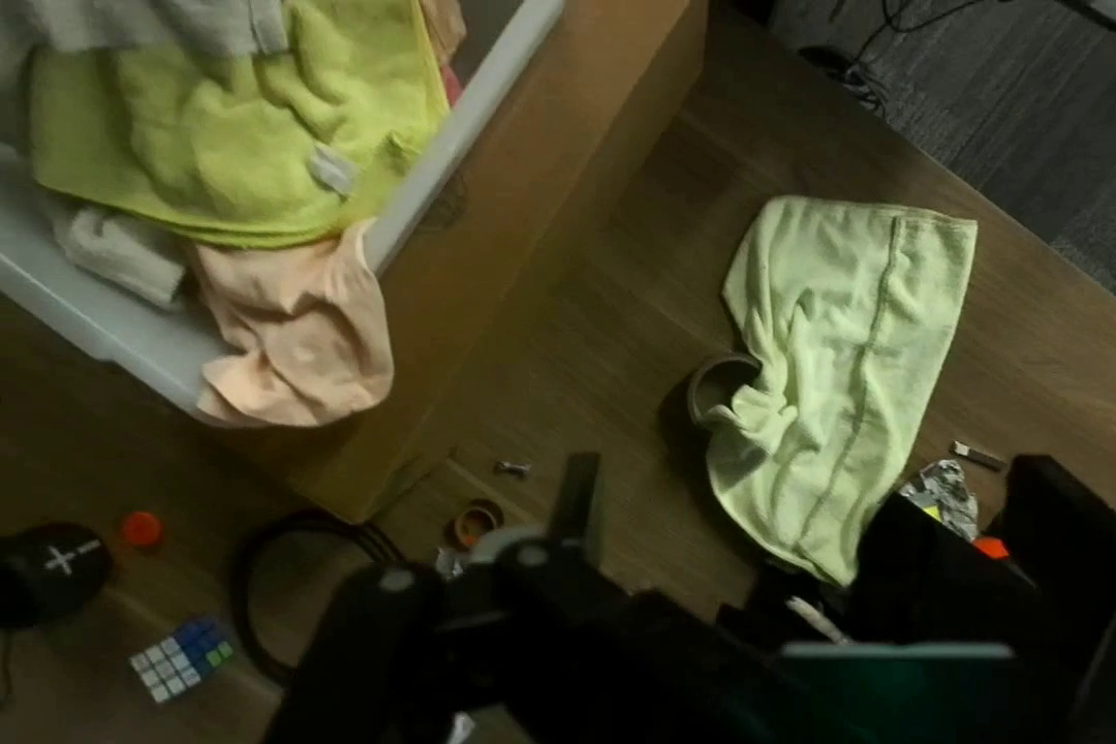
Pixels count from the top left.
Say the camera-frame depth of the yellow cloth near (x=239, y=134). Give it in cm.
About 44.1 centimeters.
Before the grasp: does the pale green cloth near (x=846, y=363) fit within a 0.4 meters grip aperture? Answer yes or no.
Yes.
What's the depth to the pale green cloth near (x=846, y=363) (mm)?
About 784 millimeters.
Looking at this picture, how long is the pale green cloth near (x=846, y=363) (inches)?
About 14.4 inches.
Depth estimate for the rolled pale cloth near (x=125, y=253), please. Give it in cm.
About 45.2 centimeters.
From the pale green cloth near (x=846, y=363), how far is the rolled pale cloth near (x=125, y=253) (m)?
About 0.611 meters.
